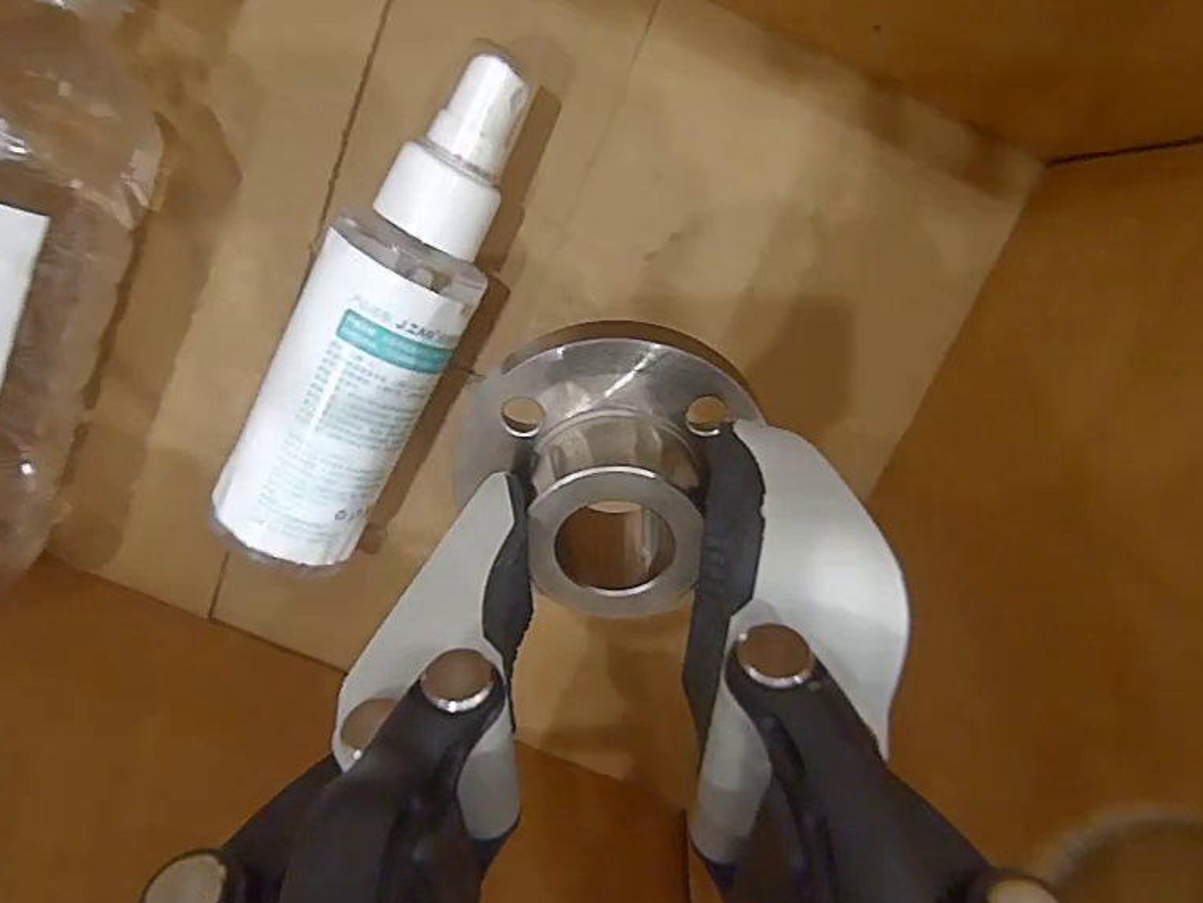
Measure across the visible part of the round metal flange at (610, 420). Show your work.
Real span ≈ 4.8 cm
Edges: (543, 594), (647, 326)
Span in the image = √((647 − 543)² + (594 − 326)²) = 287 px
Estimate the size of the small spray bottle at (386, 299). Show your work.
Real span ≈ 13.6 cm
Edges: (259, 555), (507, 59)
Span in the image = √((507 − 259)² + (555 − 59)²) = 555 px
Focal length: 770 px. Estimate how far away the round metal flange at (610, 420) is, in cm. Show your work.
Depth = focal length × real span / span in the image = 770 × 4.8 / 287 = 12.9 cm
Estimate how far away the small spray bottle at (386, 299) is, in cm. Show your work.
Depth = focal length × real span / span in the image = 770 × 13.6 / 555 = 18.9 cm
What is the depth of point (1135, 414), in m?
0.129
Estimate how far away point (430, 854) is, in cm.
7.7
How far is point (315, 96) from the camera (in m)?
0.197
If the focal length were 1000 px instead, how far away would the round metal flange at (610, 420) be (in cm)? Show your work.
Depth = focal length × real span / span in the image = 1000 × 4.8 / 287 = 16.7 cm
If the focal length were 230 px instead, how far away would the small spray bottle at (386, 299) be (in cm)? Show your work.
Depth = focal length × real span / span in the image = 230 × 13.6 / 555 = 5.6 cm
